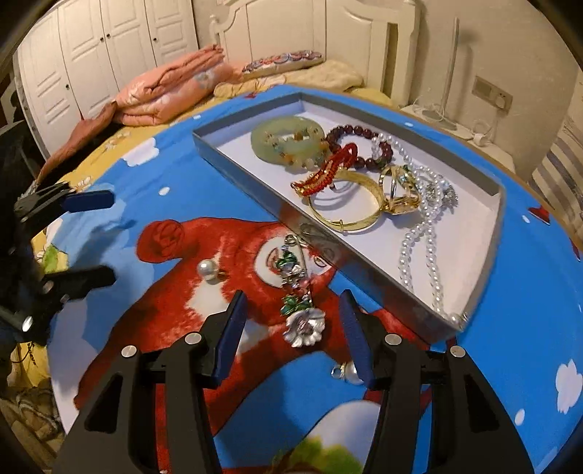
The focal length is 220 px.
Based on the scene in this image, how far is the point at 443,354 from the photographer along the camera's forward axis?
2.59 inches

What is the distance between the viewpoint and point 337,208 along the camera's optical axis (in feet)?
0.560

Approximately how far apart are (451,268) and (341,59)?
1129 millimetres

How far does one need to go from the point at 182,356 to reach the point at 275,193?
0.359 feet

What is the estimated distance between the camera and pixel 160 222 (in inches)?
6.98

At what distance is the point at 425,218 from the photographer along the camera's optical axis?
155 mm

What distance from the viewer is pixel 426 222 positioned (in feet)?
0.508

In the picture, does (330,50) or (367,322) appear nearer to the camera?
(367,322)

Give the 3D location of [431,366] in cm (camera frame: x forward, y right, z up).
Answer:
(6.2, 5.1, -4.6)

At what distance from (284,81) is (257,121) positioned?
0.616 metres

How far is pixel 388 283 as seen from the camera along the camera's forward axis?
0.104 meters

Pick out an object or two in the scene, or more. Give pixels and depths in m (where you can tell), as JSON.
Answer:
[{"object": "grey tray", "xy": [386, 287], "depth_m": 0.109}, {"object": "silver flower brooch", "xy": [304, 326], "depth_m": 0.112}, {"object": "jade bangle", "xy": [288, 142]}]

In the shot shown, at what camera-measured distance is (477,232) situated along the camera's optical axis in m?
0.149

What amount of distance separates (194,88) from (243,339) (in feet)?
3.690

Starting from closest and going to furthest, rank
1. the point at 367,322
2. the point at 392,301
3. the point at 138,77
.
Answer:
the point at 367,322 < the point at 392,301 < the point at 138,77

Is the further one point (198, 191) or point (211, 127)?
point (211, 127)

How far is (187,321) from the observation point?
0.123m

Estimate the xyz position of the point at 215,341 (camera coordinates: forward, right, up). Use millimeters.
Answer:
(78, -30, -39)
